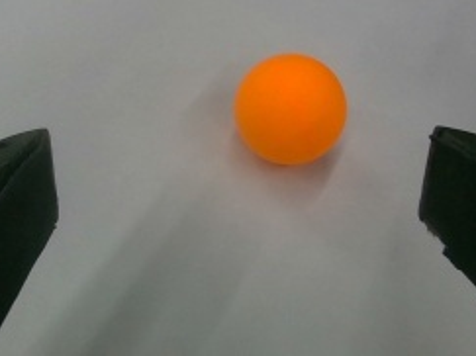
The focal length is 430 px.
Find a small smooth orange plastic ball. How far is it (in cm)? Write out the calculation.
Location: (288, 108)
Edge pixels: (236, 109), (345, 109)
Size in the image = 345 - 236 = 109 px
Real size: about 3.7 cm
Depth = focal length * real size / size in the image = 430 * 3.7 / 109 = 14.6 cm
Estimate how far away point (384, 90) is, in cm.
19.5
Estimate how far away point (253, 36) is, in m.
0.207
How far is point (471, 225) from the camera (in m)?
0.068
